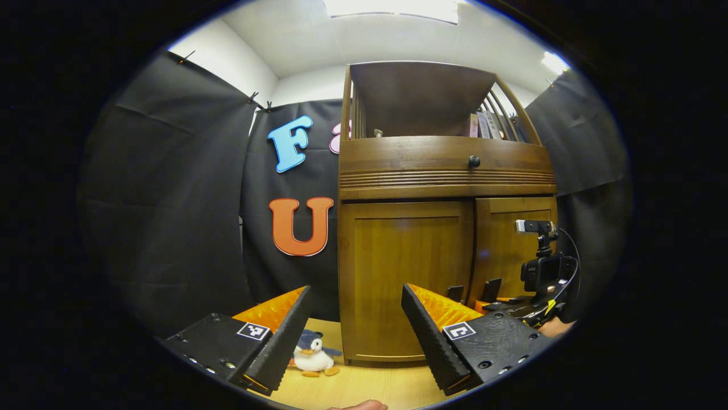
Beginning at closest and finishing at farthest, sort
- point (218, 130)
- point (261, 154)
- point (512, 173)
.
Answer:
1. point (512, 173)
2. point (218, 130)
3. point (261, 154)

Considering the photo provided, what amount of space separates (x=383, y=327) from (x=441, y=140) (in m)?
0.45

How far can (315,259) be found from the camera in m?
0.68

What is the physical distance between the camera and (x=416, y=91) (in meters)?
0.52

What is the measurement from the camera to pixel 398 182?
0.30m

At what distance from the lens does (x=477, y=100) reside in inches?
19.65

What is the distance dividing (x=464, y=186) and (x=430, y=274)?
190 millimetres

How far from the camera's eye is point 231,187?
60.4 centimetres

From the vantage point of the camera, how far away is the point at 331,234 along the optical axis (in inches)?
26.91

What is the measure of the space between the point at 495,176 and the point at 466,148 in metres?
0.08

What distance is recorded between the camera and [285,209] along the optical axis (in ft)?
2.25

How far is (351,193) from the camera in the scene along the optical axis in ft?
1.01

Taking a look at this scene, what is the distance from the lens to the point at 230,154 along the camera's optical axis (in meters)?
0.59

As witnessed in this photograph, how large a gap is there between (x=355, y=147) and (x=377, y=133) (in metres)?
0.36

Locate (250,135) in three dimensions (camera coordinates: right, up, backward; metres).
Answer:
(-0.552, 0.401, -0.701)

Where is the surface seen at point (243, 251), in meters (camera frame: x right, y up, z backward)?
(-0.535, -0.220, -0.663)

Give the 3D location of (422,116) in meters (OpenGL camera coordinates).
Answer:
(0.251, 0.436, -0.646)

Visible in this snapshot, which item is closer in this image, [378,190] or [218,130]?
[378,190]

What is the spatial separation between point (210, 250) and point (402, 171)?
716 millimetres

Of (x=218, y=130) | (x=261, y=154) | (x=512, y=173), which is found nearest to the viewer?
(x=512, y=173)

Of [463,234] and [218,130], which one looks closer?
[463,234]

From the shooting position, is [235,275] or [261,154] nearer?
[235,275]

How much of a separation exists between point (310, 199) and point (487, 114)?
31.12 inches
